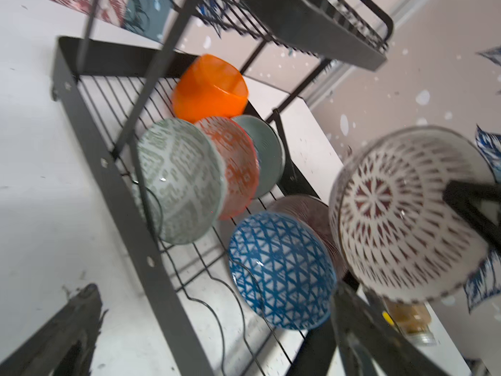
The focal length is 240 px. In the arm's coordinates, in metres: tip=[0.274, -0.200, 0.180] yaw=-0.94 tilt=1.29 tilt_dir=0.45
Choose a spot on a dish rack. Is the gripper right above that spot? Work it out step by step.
Dish rack: pixel (113, 82)
Going straight down, the gripper lands at: (101, 355)
Offset right in the image ≈ -0.078 m (measured in the arm's xy plane; from this camera angle, the point appears right of the landing spot)
Offset up in the image ≈ 0.295 m
Image right, in the arm's axes = (cos(yaw), sin(yaw)) = (cos(-0.94), sin(-0.94)) = (0.590, -0.808)
Image up, in the arm's axes = (-sin(yaw), cos(yaw)) = (0.808, 0.590)
Move = offset right * image right + offset up * image up = -0.078 * (0.590, -0.808) + 0.295 * (0.808, 0.590) = (0.192, 0.237) m
New position = tip + move = (0.274, -0.200) + (0.192, 0.237) = (0.466, 0.037) m
Length of the move = sqrt(0.192^2 + 0.237^2) = 0.305 m
Lined up (within 0.02 m)? 0.305 >= 0.02, so no
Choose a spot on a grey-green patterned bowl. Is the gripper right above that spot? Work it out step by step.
Grey-green patterned bowl: pixel (262, 135)
Going straight down, the gripper lands at: (101, 355)
Offset right in the image ≈ 0.112 m
Offset up in the image ≈ 0.208 m
Image right, in the arm's axes = (cos(yaw), sin(yaw)) = (cos(-0.94), sin(-0.94)) = (0.590, -0.808)
Image up, in the arm's axes = (-sin(yaw), cos(yaw)) = (0.808, 0.590)
Move = offset right * image right + offset up * image up = 0.112 * (0.590, -0.808) + 0.208 * (0.808, 0.590) = (0.234, 0.032) m
New position = tip + move = (0.274, -0.200) + (0.234, 0.032) = (0.508, -0.168) m
Length of the move = sqrt(0.234^2 + 0.032^2) = 0.236 m
Lined up (within 0.02 m)? 0.236 >= 0.02, so no
